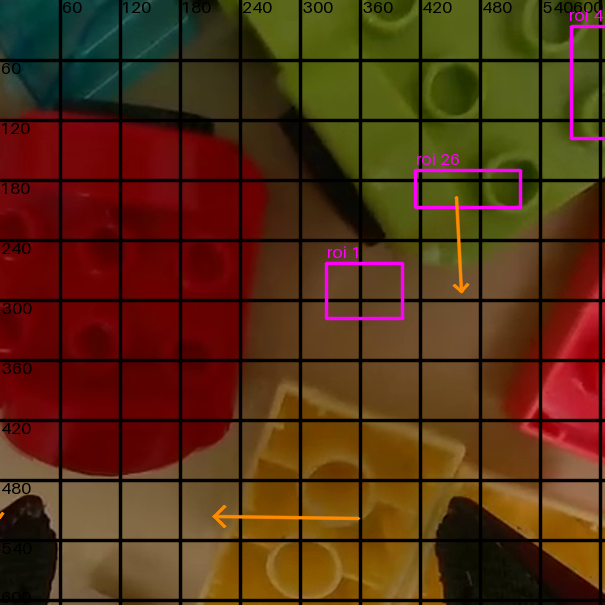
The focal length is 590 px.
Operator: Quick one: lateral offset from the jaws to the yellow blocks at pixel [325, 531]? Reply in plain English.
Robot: Lining my fingers up with the yellow blocks at pixel [325, 531] takes a sideways move of 1.5 centimeters to the right.
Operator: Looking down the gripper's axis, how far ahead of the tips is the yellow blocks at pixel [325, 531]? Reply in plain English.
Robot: Depth-wise, along the approach, the yellow blocks at pixel [325, 531] lies in front of the fingers by 0.7 centimeters.
